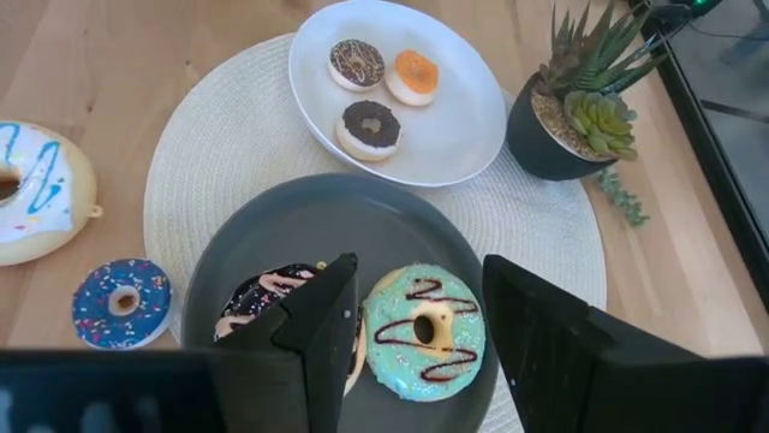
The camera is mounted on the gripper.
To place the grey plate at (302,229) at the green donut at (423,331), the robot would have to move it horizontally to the right in the image.
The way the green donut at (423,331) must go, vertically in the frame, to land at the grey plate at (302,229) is up.
